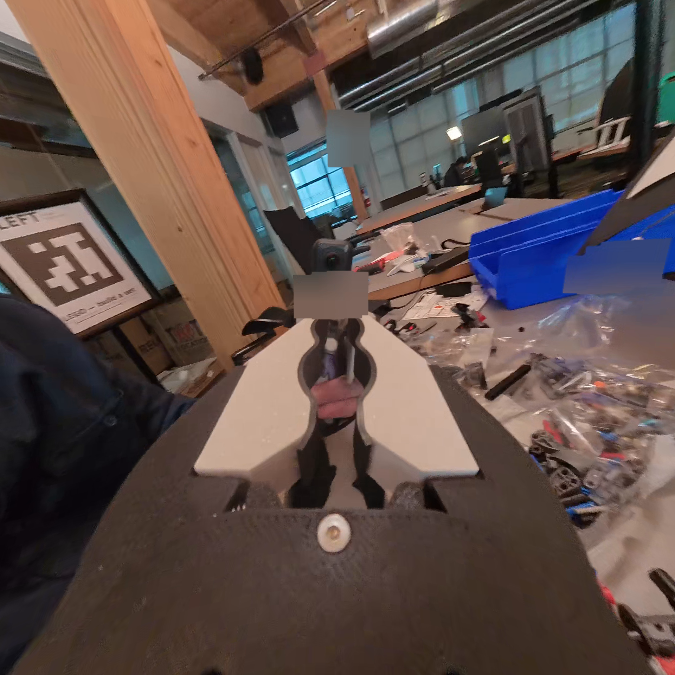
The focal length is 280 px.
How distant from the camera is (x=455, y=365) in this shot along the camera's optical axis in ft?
1.187

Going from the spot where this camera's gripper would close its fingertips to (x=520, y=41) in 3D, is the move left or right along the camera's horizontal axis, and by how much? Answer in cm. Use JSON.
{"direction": "right", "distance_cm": 301.8}

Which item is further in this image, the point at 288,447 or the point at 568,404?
the point at 568,404

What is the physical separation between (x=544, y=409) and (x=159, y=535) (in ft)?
1.121

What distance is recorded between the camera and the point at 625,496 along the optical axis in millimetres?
196

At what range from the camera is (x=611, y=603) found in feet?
0.477

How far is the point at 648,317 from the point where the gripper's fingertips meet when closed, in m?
0.431

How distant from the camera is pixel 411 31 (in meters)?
3.531

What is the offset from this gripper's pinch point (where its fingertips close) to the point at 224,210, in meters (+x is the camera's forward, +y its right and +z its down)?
(0.525, -0.270, -0.289)

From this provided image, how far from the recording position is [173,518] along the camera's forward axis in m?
0.055

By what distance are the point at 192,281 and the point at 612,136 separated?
3344 millimetres

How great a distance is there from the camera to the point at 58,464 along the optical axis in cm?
27.8

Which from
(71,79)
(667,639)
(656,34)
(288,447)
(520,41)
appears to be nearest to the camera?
(288,447)

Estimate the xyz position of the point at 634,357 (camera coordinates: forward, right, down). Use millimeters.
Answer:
(304, 319, 22)

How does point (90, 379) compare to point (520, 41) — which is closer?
point (90, 379)

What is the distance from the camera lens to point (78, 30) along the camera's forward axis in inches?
19.87

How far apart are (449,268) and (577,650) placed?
717 millimetres

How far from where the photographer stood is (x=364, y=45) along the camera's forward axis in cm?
382.2

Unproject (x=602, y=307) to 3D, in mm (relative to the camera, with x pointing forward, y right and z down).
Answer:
(397, 372, -42)

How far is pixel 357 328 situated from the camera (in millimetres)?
119

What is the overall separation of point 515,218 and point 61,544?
3.948ft

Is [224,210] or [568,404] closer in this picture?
[568,404]

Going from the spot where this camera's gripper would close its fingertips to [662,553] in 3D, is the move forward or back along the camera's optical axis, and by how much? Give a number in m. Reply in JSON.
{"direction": "forward", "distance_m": 0.018}

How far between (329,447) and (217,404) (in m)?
0.297

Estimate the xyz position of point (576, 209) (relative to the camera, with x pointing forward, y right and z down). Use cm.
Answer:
(55.4, 46.7, -25.0)

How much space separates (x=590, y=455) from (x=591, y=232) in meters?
0.326

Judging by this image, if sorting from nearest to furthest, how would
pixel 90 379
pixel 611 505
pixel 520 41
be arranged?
1. pixel 611 505
2. pixel 90 379
3. pixel 520 41
